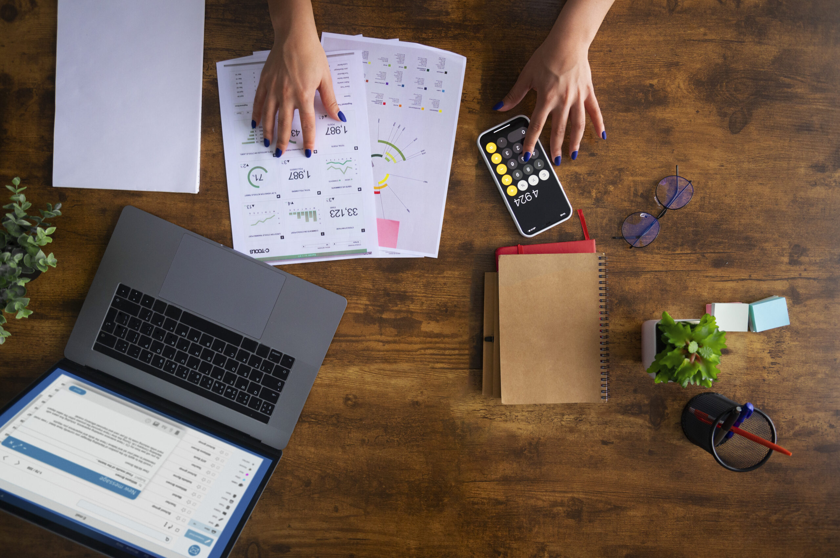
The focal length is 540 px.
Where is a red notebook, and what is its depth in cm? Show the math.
Pixel: (553, 246)
Edge pixels: (495, 256), (593, 239)
Apparent size = sqrt((593 - 495)^2 + (256 - 239)^2) = 99 px
Real size: about 14.2 cm
Depth = focal length * real size / apparent size = 540 * 14.2 / 99 = 77.5 cm
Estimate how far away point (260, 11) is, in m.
0.76
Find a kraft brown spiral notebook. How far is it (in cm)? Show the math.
Pixel: (553, 328)
Edge pixels: (551, 254), (554, 402)
Apparent size = sqrt((554 - 551)^2 + (402 - 254)^2) = 148 px
Real size: about 20.8 cm
Depth = focal length * real size / apparent size = 540 * 20.8 / 148 = 75.9 cm
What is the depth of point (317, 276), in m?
0.77
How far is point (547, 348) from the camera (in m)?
0.76
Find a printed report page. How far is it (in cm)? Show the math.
Pixel: (408, 136)
Edge pixels: (401, 42), (418, 255)
Apparent size = sqrt((418 - 401)^2 + (255 - 42)^2) = 214 px
Real size: about 30.7 cm
Depth = focal length * real size / apparent size = 540 * 30.7 / 214 = 77.5 cm
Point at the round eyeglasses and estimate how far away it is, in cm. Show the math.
Pixel: (647, 221)
Edge pixels: (627, 242), (686, 179)
Apparent size = sqrt((686 - 627)^2 + (242 - 179)^2) = 86 px
Real size: about 12.6 cm
Depth = focal length * real size / apparent size = 540 * 12.6 / 86 = 79.1 cm
